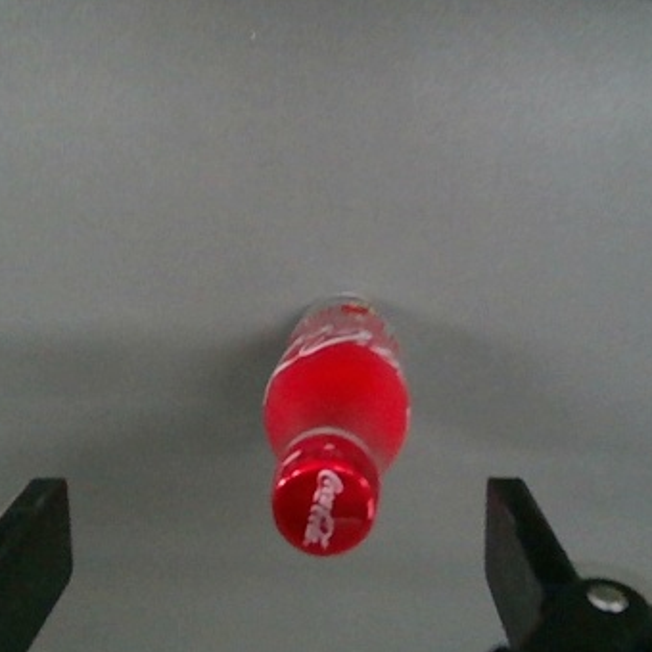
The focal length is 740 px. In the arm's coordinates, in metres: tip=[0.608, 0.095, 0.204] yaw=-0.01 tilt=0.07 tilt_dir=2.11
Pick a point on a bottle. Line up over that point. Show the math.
Bottle: pixel (338, 394)
Spot straight below the gripper: (296, 393)
Error right in the image ≈ 0.014 m
Error up in the image ≈ 0.000 m
Image right, in the arm's axes = (cos(yaw), sin(yaw)) = (cos(-0.01), sin(-0.01)) = (1.000, -0.010)
Image up, in the arm's axes = (-sin(yaw), cos(yaw)) = (0.010, 1.000)
Move = error right * image right + error up * image up = 0.014 * (1.000, -0.010) + 0.000 * (0.010, 1.000) = (0.014, 0.000) m
New position = tip + move = (0.608, 0.095) + (0.014, 0.000) = (0.622, 0.095) m
Distance to move = sqrt(0.014^2 + 0.000^2) = 0.014 m
Already lined up (within 0.02 m)? 0.014 < 0.02, so yes
